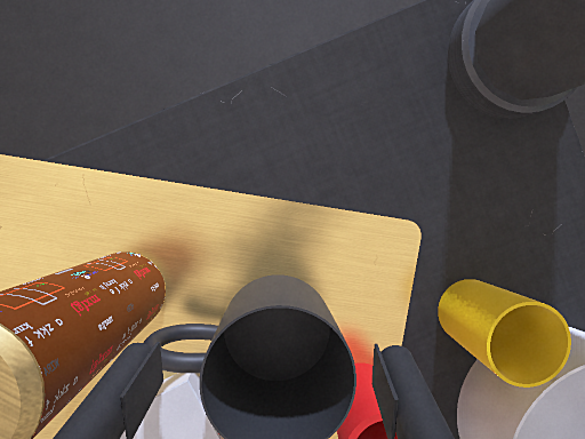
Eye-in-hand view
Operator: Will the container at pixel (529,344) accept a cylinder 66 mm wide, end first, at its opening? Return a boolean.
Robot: False
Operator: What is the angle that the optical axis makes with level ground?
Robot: About 85°
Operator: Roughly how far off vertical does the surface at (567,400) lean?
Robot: About 90°
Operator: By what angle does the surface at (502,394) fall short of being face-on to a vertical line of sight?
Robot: About 89°
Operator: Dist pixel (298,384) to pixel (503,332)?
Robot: About 147 mm
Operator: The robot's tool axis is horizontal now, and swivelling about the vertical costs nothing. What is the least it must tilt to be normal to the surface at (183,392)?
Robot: About 90°
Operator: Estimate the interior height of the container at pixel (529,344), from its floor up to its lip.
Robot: About 56 mm
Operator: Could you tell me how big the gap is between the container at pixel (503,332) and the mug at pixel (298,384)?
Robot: About 76 mm
